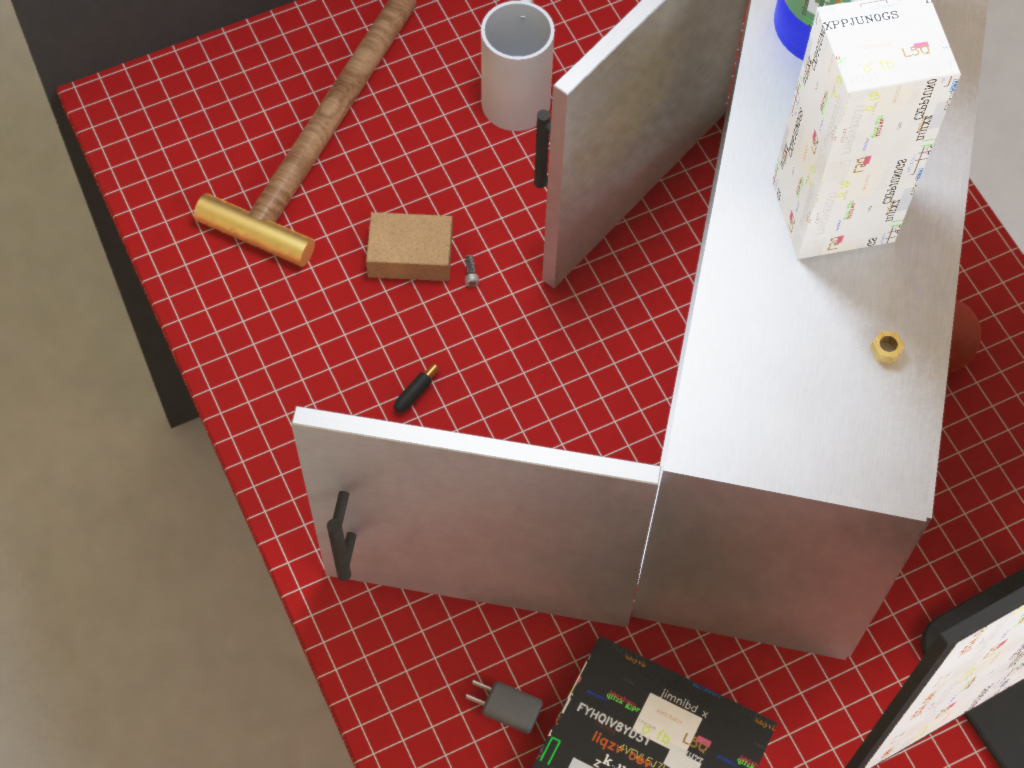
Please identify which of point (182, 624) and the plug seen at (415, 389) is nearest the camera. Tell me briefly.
The plug seen at (415, 389), it seems.

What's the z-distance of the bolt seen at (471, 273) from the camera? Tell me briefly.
Approximately 1.58 m.

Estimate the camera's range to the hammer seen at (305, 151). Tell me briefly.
I'd estimate 1.62 m.

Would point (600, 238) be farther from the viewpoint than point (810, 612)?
yes

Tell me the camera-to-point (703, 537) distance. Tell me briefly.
Point (703, 537) sits about 1.27 m away.

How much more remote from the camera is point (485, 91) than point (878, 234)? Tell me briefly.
by 0.38 m

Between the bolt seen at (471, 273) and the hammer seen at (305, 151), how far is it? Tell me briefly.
0.20 m or so.

